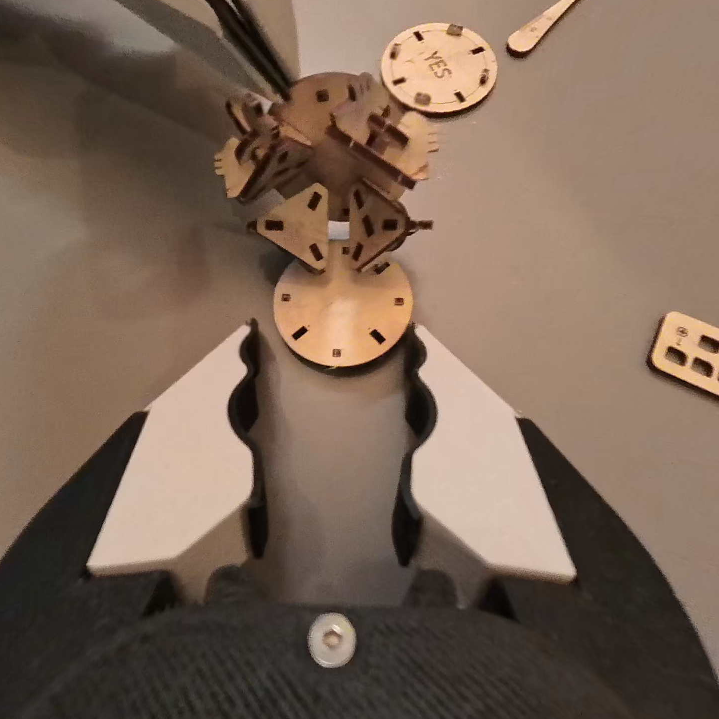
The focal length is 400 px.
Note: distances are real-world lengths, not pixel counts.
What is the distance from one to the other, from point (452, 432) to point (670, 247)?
0.145m

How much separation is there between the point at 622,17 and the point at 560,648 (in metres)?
0.269

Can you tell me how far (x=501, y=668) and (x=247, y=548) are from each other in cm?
4.4

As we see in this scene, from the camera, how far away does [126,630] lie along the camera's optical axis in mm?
51

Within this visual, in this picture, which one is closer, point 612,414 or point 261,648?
point 261,648

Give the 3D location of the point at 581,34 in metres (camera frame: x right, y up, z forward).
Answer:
(0.103, 0.154, 0.200)

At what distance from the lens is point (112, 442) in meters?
0.080

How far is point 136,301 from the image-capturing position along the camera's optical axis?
0.158 metres

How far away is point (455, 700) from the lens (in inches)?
1.79

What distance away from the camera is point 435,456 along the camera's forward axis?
0.268ft

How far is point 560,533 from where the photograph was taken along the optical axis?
0.069m

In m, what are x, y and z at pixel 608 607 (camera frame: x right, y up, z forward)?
(0.035, -0.035, 0.059)

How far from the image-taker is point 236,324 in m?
0.157

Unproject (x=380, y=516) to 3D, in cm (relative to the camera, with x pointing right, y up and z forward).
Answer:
(0.6, -5.5, 13.9)

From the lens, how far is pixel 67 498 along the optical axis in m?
0.068

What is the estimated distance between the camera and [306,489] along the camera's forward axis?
141 millimetres

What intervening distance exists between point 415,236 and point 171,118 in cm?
12.8

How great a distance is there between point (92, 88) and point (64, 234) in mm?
80

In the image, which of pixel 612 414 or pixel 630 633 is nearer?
pixel 630 633

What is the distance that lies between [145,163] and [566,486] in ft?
0.661
